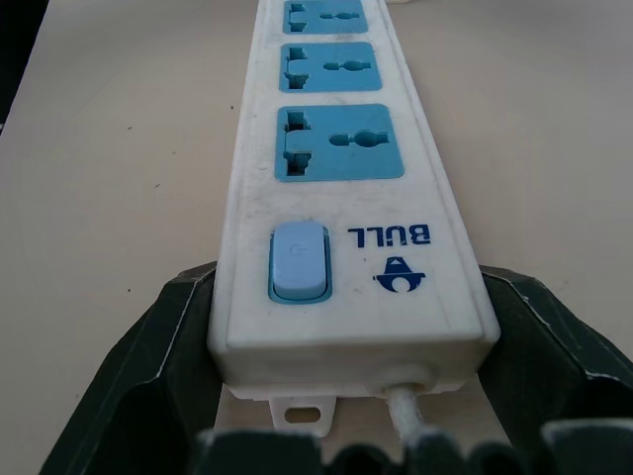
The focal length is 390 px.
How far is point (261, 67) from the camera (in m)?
0.126
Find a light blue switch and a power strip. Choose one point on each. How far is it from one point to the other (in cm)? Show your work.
Light blue switch: at (300, 274), depth: about 7.4 cm
Power strip: at (350, 291), depth: about 7.5 cm
Difference in the image plane: about 1.0 cm
Depth difference = 7.5 - 7.4 = 0.1 cm
Total distance = sqrt(difference in the image plane^2 + depth difference^2) = sqrt(1.0^2 + 0.1^2) = 1.0 cm
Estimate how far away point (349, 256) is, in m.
0.080
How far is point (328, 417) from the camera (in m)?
0.091
